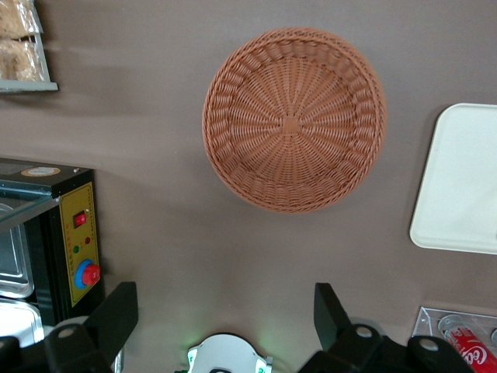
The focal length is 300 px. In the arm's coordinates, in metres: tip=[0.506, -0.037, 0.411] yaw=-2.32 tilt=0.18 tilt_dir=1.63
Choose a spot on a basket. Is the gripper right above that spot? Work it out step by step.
Basket: pixel (293, 120)
Where the gripper would land: (269, 154)
Offset right in the picture ~ 0.042 m
Offset up in the picture ~ 0.061 m
Picture right, in the arm's axes = (cos(yaw), sin(yaw)) = (cos(-2.32), sin(-2.32)) = (-0.681, -0.732)
Picture up, in the arm's axes = (-sin(yaw), cos(yaw)) = (0.732, -0.681)
Move = offset right * picture right + offset up * picture up = 0.042 * (-0.681, -0.732) + 0.061 * (0.732, -0.681) = (0.016, -0.072) m
Goal = tip + move = (0.506, -0.037) + (0.016, -0.072) = (0.522, -0.109) m
Length of the move = sqrt(0.016**2 + (-0.072)**2) = 0.074 m
Lined up (within 0.02 m)? 0.074 >= 0.02, so no
